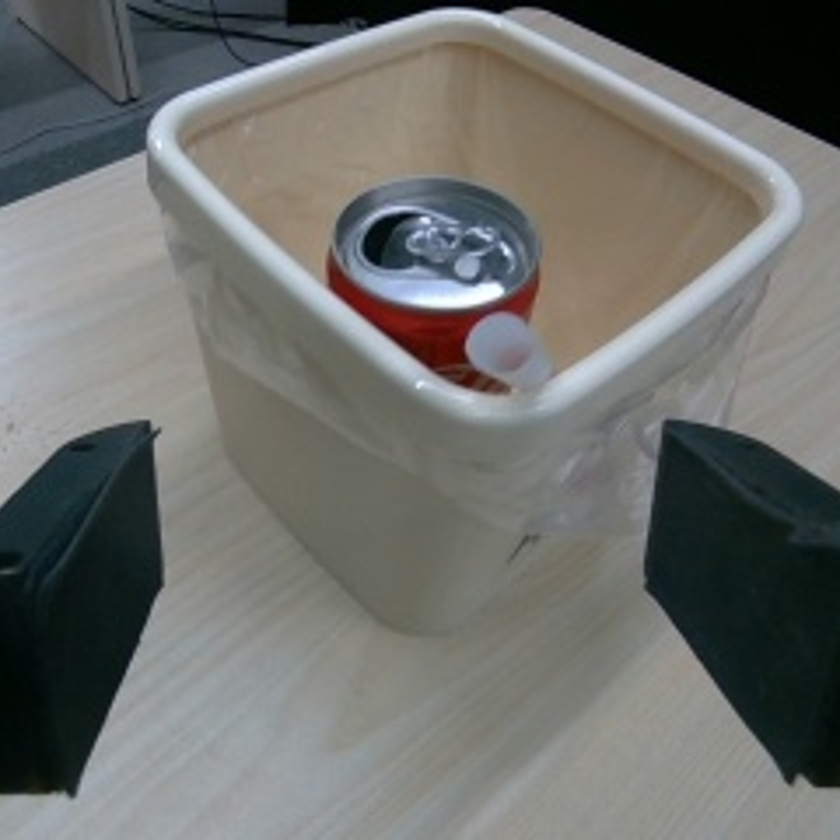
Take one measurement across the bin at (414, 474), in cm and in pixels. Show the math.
Actual size ≈ 20.3 cm
Edges: (214, 395), (799, 200)
Size in the image = √((799 - 214)² + (395 - 200)²) = 617 px
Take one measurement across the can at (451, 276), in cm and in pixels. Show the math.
Actual size ≈ 5.7 cm
Edges: (336, 224), (530, 312)
Size in the image = √((530 - 336)² + (312 - 224)²) = 213 px
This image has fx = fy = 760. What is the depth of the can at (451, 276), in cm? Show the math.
Distance from the camera = focal length · actual size / size in the image = 760 · 5.7 / 213 = 20.3 cm
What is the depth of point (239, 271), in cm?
20.5
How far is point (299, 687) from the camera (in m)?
0.278
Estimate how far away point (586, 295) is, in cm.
31.8
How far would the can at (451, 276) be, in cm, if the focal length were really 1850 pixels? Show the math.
Distance from the camera = focal length · actual size / size in the image = 1850 · 5.7 / 213 = 49.5 cm
